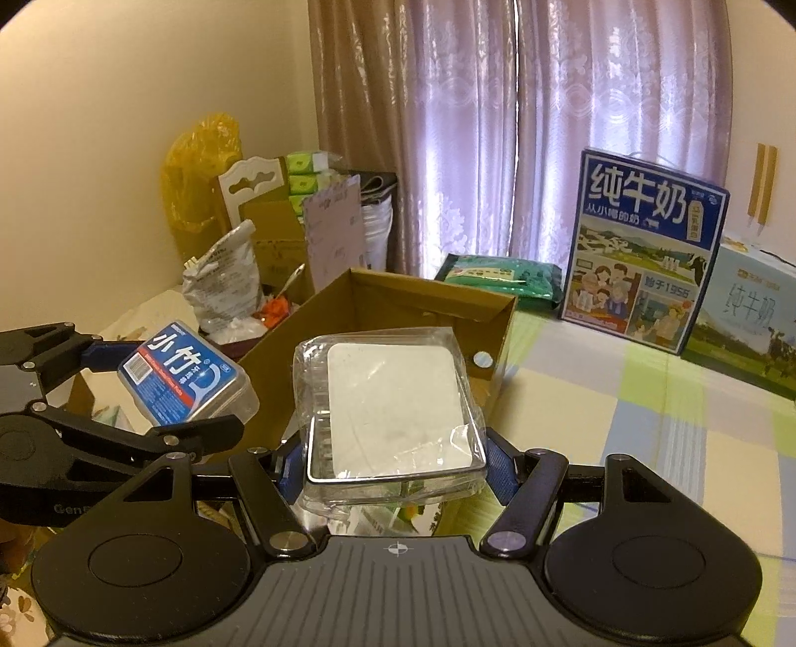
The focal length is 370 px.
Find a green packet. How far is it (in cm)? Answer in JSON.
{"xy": [532, 281], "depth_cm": 58.1}
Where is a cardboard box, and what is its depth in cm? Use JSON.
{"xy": [363, 299], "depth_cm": 48.0}
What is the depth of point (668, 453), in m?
0.348
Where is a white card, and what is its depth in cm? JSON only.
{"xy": [393, 398], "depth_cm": 13.0}
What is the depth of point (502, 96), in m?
1.172
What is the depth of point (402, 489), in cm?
11.9
